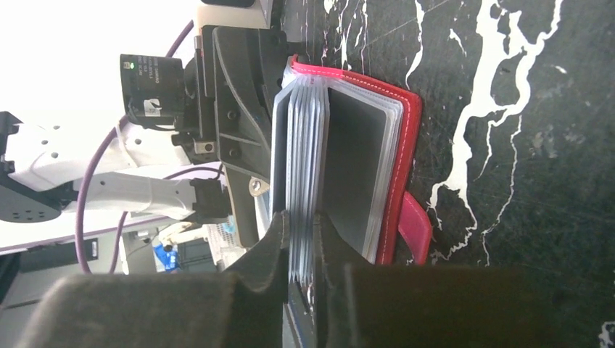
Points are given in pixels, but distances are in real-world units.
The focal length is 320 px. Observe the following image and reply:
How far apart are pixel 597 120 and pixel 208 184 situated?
1.954ft

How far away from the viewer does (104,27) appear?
65.6 centimetres

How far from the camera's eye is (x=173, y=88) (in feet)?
0.94

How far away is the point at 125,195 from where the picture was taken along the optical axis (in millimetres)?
478

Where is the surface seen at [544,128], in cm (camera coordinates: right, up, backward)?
(6.0, 1.2, -7.9)

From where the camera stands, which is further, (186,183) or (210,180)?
(210,180)

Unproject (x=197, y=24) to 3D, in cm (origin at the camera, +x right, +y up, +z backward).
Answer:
(-8.2, 11.3, -23.1)

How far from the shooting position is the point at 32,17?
0.61 metres

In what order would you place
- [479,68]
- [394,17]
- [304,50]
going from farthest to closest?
[304,50], [394,17], [479,68]

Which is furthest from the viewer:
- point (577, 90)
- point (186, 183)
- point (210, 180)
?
point (210, 180)

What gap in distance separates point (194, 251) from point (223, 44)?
304.9cm

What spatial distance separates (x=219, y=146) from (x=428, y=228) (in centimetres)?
17.2

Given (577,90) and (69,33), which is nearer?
(577,90)

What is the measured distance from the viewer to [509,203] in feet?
0.30

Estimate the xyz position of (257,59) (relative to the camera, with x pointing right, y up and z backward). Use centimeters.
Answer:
(-3.6, 8.6, -22.7)

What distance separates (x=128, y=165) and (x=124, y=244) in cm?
87.8

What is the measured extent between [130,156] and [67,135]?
2.68 inches

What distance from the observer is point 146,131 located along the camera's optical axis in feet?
1.13

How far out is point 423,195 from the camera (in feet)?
0.43

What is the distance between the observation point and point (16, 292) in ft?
10.24

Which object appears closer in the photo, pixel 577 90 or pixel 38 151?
pixel 577 90

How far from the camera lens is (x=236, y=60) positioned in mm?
219
